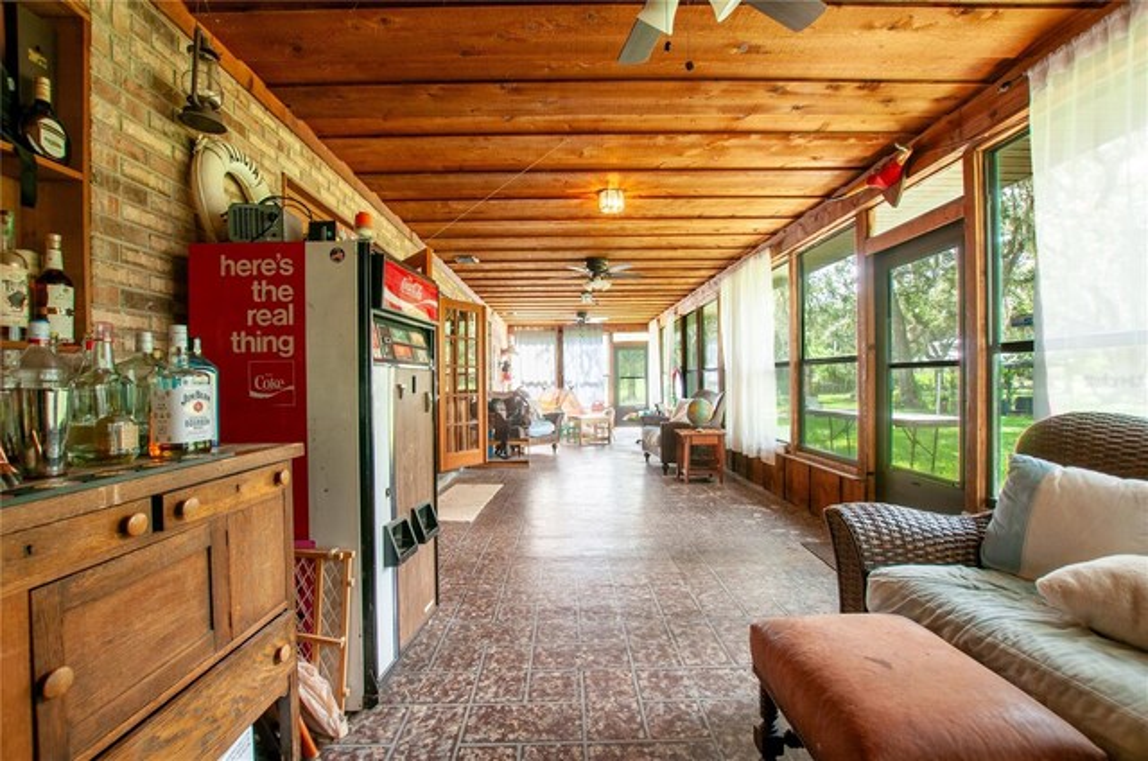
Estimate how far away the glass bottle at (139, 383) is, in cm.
126.2
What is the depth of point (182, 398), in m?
1.14
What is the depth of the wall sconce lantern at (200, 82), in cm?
168.9
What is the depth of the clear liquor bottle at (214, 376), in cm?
130.3
